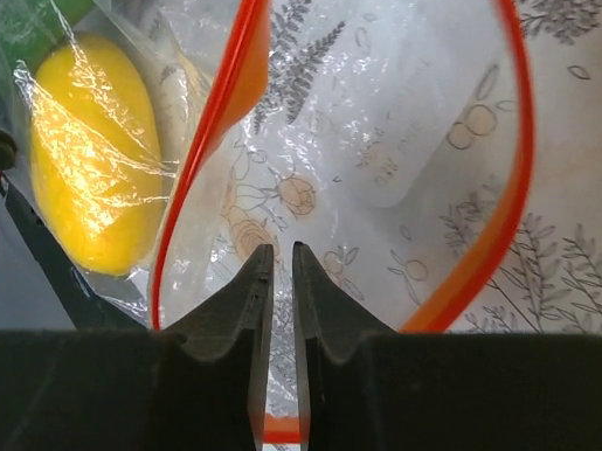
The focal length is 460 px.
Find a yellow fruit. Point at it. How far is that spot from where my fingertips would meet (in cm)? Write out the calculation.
Where the fingertips would meet: at (282, 253), depth ≈ 14.9 cm
Yellow fruit: at (95, 141), depth ≈ 20.5 cm
Forward = object depth - fingertip depth = 20.5 - 14.9 = 5.6 cm
Right of the fingertips ≈ -8.4 cm
Down from the fingertips ≈ -4.3 cm
Straight-line distance = √(forward² + right² + down²) = √(5.6² + (-8.4)² + (-4.3)²) = 11.0 cm
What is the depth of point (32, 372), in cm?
3.2
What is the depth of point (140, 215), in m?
0.210
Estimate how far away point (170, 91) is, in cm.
21.5
